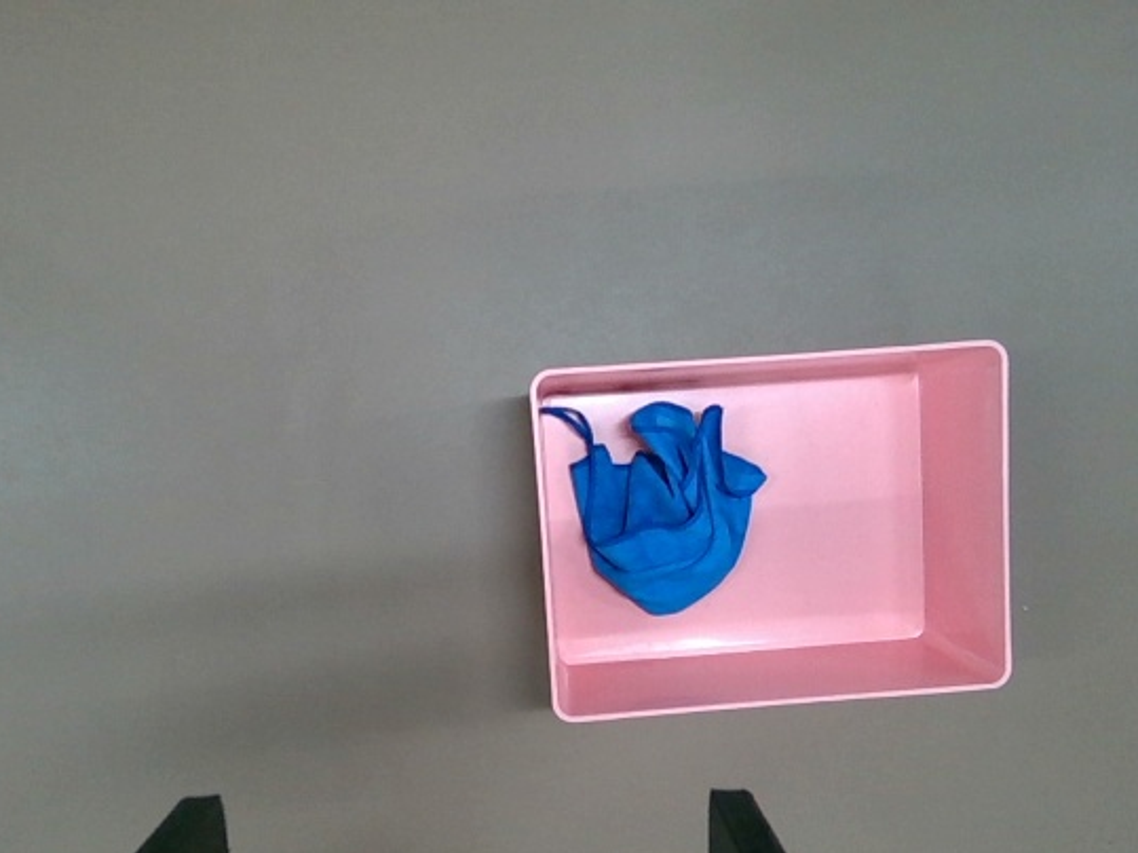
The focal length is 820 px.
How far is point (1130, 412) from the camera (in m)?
0.646
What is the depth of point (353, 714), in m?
0.664
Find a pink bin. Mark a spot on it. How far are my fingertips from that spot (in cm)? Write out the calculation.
Where the fingertips would meet: pixel (468, 807), depth ≈ 16.4 cm
Pink bin: pixel (866, 590), depth ≈ 66.1 cm
Ahead = object depth - fingertip depth = 66.1 - 16.4 = 49.7 cm
Right of the fingertips ≈ 29.0 cm
Down from the fingertips ≈ 0.5 cm
Distance = √(ahead² + right² + down²) = √(49.7² + 29.0² + 0.5²) = 57.5 cm
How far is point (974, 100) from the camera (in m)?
0.618
